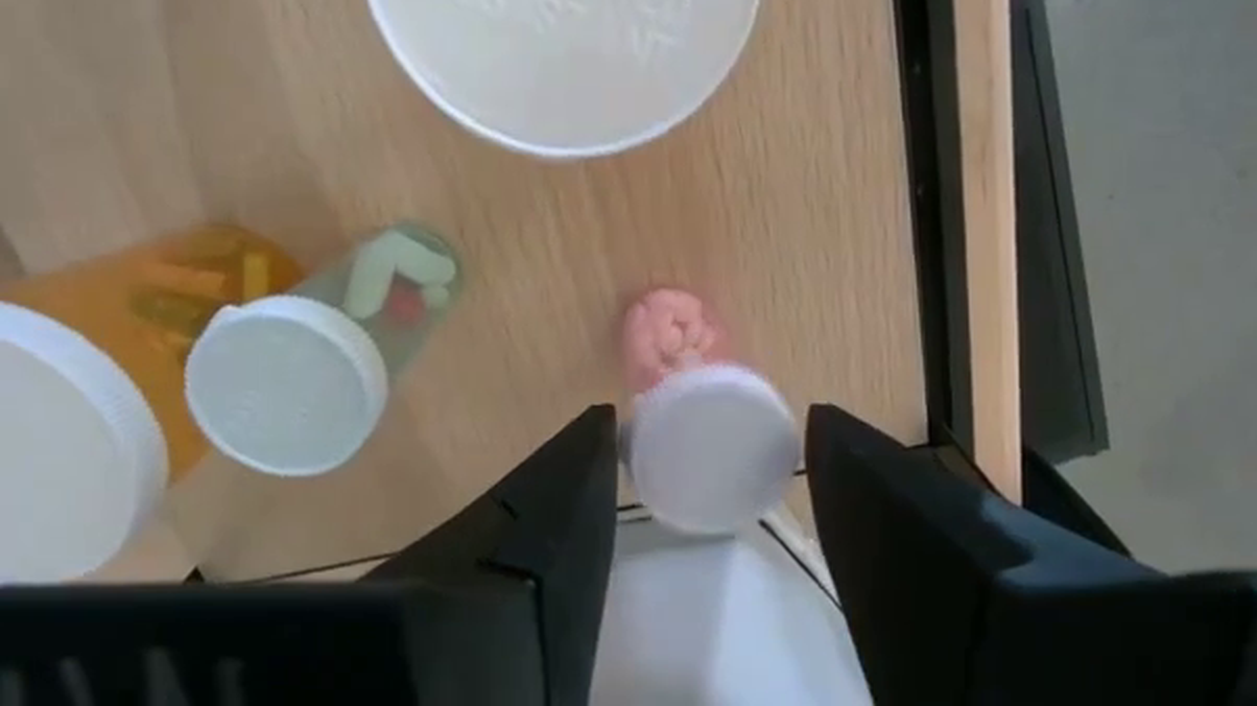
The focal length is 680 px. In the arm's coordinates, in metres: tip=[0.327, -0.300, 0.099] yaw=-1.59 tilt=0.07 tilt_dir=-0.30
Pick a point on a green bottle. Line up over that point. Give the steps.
Green bottle: pixel (314, 362)
Where the gripper would land: (730, 446)
Error right in the image ≈ -0.063 m
Error up in the image ≈ 0.016 m
Image right, in the arm's axes = (cos(yaw), sin(yaw)) = (cos(-1.59), sin(-1.59)) = (-0.019, -1.000)
Image up, in the arm's axes = (-sin(yaw), cos(yaw)) = (1.000, -0.019)
Move = error right × image right + error up × image up = -0.063 × (-0.019, -1.000) + 0.016 × (1.000, -0.019) = (0.017, 0.063) m
Goal = tip + move = (0.327, -0.300) + (0.017, 0.063) = (0.344, -0.237) m
Distance to move = √(0.017² + 0.063²) = 0.065 m
Lined up already (within 0.02 m)? 0.065 ≥ 0.02, so no
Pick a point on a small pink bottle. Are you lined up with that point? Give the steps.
Small pink bottle: pixel (700, 425)
Where the gripper would land: (730, 446)
Error right in the image ≈ -0.005 m
Error up in the image ≈ 0.007 m
Image right, in the arm's axes = (cos(yaw), sin(yaw)) = (cos(-1.59), sin(-1.59)) = (-0.019, -1.000)
Image up, in the arm's axes = (-sin(yaw), cos(yaw)) = (1.000, -0.019)
Move = error right × image right + error up × image up = -0.005 × (-0.019, -1.000) + 0.007 × (1.000, -0.019) = (0.007, 0.005) m
Goal = tip + move = (0.327, -0.300) + (0.007, 0.005) = (0.334, -0.295) m
Distance to move = √(0.007² + 0.005²) = 0.009 m
Lined up (within 0.02 m)? 0.009 < 0.02, so yes
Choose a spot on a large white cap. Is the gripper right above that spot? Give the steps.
Large white cap: pixel (558, 38)
Where the gripper would land: (730, 446)
Error right in the image ≈ -0.024 m
Error up in the image ≈ 0.060 m
Image right, in the arm's axes = (cos(yaw), sin(yaw)) = (cos(-1.59), sin(-1.59)) = (-0.019, -1.000)
Image up, in the arm's axes = (-sin(yaw), cos(yaw)) = (1.000, -0.019)
Move = error right × image right + error up × image up = -0.024 × (-0.019, -1.000) + 0.060 × (1.000, -0.019) = (0.060, 0.023) m
Goal = tip + move = (0.327, -0.300) + (0.060, 0.023) = (0.387, -0.277) m
Distance to move = √(0.060² + 0.023²) = 0.064 m
Lined up (within 0.02 m)? 0.064 ≥ 0.02, so no
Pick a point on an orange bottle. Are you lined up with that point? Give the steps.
Orange bottle: pixel (95, 406)
Where the gripper would land: (730, 446)
Error right in the image ≈ -0.092 m
Error up in the image ≈ 0.011 m
Image right, in the arm's axes = (cos(yaw), sin(yaw)) = (cos(-1.59), sin(-1.59)) = (-0.019, -1.000)
Image up, in the arm's axes = (-sin(yaw), cos(yaw)) = (1.000, -0.019)
Move = error right × image right + error up × image up = -0.092 × (-0.019, -1.000) + 0.011 × (1.000, -0.019) = (0.013, 0.092) m
Goal = tip + move = (0.327, -0.300) + (0.013, 0.092) = (0.340, -0.208) m
Distance to move = √(0.013² + 0.092²) = 0.093 m
Lined up (within 0.02 m)? 0.093 ≥ 0.02, so no
